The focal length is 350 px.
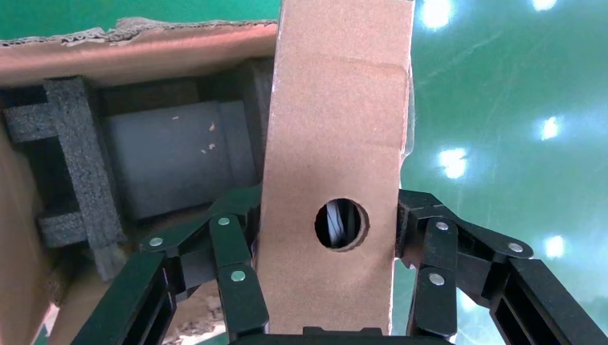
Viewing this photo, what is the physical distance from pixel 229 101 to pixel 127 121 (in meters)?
0.15

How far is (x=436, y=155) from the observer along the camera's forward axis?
699 mm

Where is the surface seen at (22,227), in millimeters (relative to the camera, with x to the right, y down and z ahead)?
(-315, 61, 389)

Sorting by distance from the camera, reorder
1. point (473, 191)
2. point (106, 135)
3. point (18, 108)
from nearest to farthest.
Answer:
point (18, 108), point (106, 135), point (473, 191)

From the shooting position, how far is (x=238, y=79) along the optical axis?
545 millimetres

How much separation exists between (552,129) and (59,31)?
37.82 inches

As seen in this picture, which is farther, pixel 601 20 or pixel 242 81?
pixel 601 20

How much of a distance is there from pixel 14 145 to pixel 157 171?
176mm

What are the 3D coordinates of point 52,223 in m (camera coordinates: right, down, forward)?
(-0.298, 0.060, 0.412)

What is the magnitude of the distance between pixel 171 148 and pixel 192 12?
0.20 metres

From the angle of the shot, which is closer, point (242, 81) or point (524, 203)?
point (242, 81)

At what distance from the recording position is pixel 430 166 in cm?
69.8

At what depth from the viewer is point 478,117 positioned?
718 mm

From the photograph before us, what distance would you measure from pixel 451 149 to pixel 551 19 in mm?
364

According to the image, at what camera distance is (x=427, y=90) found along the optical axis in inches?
26.29

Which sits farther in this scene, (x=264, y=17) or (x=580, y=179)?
(x=580, y=179)

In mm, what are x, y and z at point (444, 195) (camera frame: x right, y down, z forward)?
(289, 46, 720)

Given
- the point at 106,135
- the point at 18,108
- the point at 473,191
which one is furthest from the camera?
the point at 473,191

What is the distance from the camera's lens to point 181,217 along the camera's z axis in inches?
21.64

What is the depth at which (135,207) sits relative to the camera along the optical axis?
530 millimetres

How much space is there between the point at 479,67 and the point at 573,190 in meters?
0.43

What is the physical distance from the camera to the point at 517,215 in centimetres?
80.0

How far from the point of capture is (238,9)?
52.5cm
